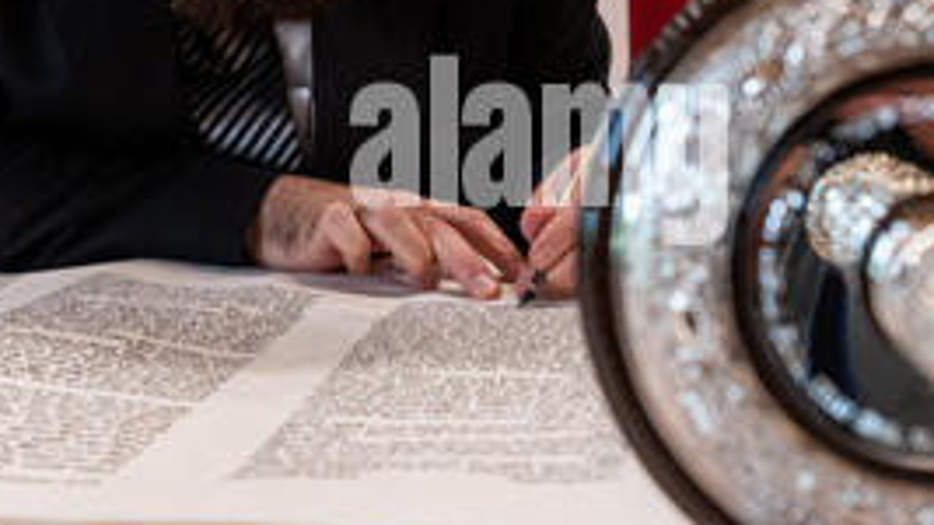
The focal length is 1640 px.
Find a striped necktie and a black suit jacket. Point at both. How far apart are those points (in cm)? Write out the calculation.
Striped necktie: at (239, 96), depth ≈ 105.2 cm
Black suit jacket: at (82, 43), depth ≈ 99.3 cm
Offset across the image ≈ 8.9 cm
Depth offset = 105.2 - 99.3 = 5.9 cm
Straight-line distance = √(offset across the image² + depth offset²) = √(8.9² + 5.9²) = 10.7 cm
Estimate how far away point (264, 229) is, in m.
0.943
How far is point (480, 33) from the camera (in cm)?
108.8
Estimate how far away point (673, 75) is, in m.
0.508
